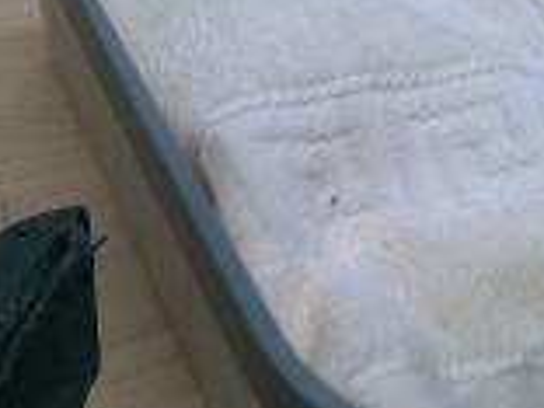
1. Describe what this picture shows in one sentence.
A pale cream towel with a raised woven pattern lies in a grey-rimmed container on a light wood surface, with a dark object at the left edge.
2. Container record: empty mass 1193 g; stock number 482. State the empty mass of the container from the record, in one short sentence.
The container's empty mass is 1193 g.
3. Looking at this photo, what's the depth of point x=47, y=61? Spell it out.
Thirty centimetres.
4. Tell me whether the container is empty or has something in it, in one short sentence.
It has something soft and pale in it.
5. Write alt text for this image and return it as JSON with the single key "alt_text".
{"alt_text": "Close-up of a cream towel with a braided band inside a grey-edged container on a light wooden surface"}
